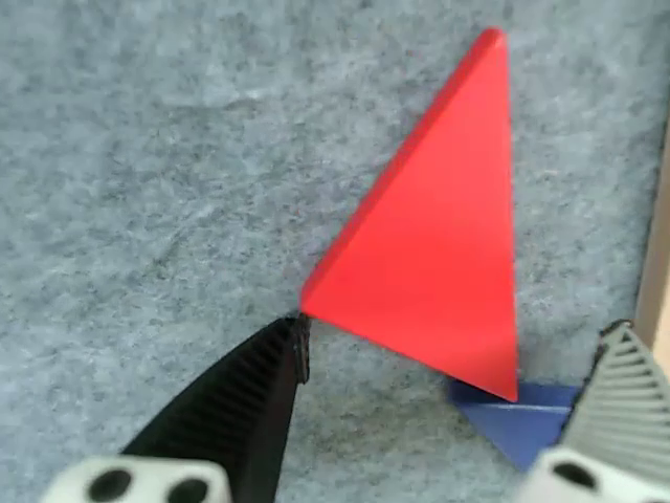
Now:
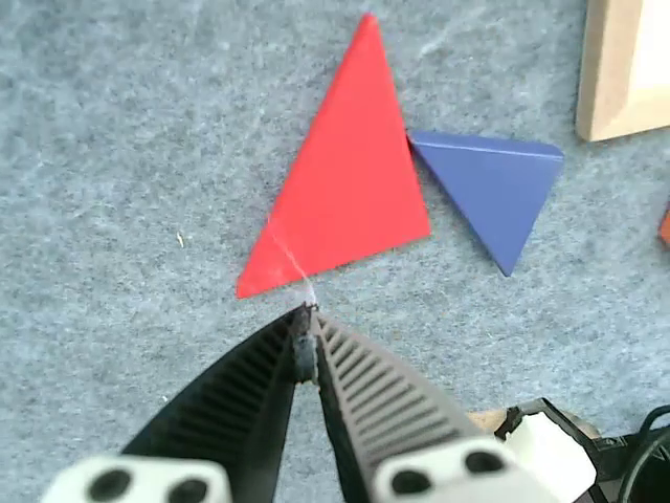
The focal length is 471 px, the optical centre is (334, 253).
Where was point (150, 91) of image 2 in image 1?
[191, 356]
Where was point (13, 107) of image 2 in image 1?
[55, 368]
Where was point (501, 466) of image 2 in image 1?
on the gripper
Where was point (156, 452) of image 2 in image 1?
on the gripper
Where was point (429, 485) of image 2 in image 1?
on the gripper
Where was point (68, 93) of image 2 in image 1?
[110, 359]
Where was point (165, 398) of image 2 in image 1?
out of view
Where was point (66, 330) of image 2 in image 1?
out of view
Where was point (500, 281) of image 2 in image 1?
hidden
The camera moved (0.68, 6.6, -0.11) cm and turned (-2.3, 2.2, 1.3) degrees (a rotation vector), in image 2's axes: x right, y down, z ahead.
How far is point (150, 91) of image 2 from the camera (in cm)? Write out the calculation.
Same point in image 1: (191, 356)
Lens distortion: small
Without the rotation = (191, 356) rotated by (2.3, -2.2, -1.3) degrees = (174, 341)
Disparity in y = 341 - 91 = 250 px
Pixels from centre = 341 - 253 = 88 px
Depth = (focal length * move down - pixels from centre * move ahead) / disparity = (471 * 6.6 - 88 * (-0.11)) / 250 = (3108.6 - (-9.68)) / 250 = 3118.28 / 250 = 12.5 cm
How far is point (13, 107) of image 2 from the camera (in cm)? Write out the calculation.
Same point in image 1: (55, 368)
Lens distortion: small
Without the rotation = (55, 368) rotated by (2.3, -2.2, -1.3) degrees = (35, 357)
Disparity in y = 357 - 107 = 250 px
Pixels from centre = 357 - 253 = 104 px
Depth = (focal length * move down - pixels from centre * move ahead) / disparity = (471 * 6.6 - 104 * (-0.11)) / 250 = (3108.6 - (-11.44)) / 250 = 3120.04 / 250 = 12.5 cm
